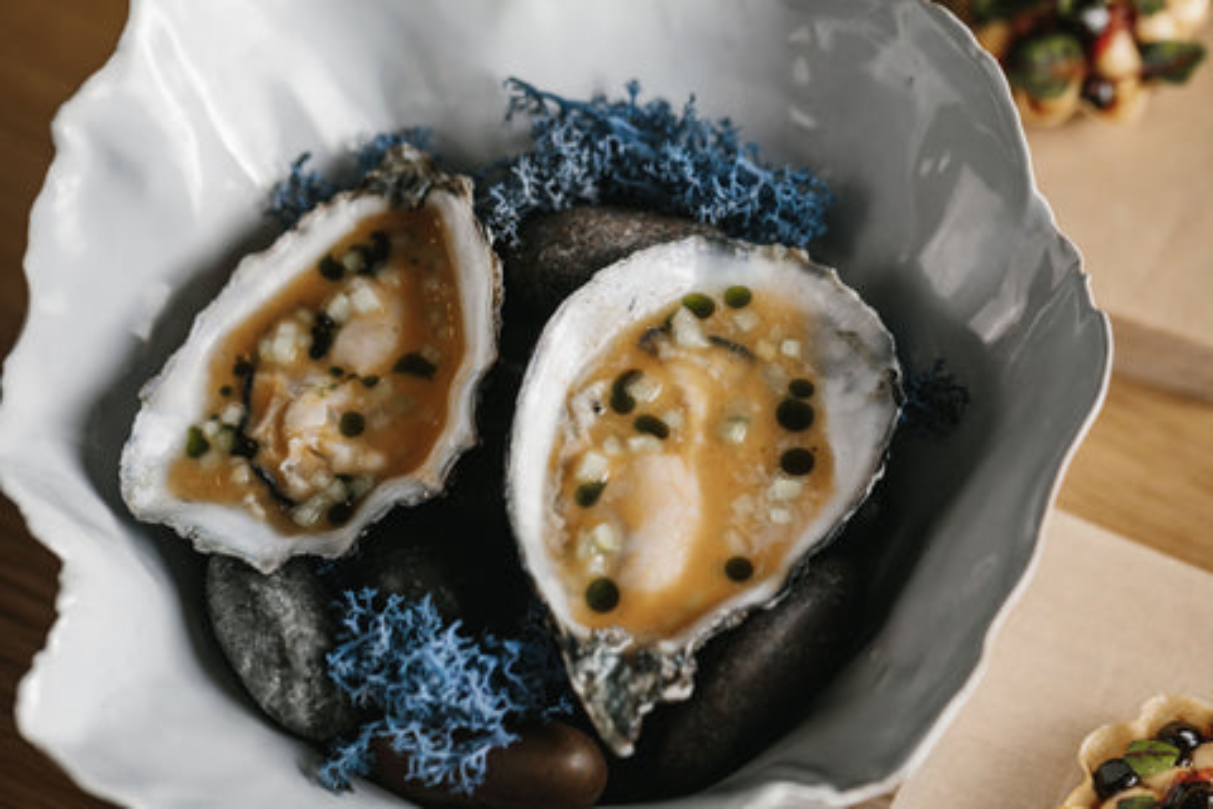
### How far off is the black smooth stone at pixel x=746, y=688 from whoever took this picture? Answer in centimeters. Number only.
35.4

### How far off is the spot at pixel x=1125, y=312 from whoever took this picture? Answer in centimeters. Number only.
43.5

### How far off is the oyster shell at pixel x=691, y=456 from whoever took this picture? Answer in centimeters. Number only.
37.5

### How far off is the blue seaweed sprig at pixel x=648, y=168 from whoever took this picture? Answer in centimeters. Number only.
40.1

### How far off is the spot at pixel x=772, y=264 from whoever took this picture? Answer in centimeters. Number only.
38.7

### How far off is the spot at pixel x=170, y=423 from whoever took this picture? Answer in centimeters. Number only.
38.8

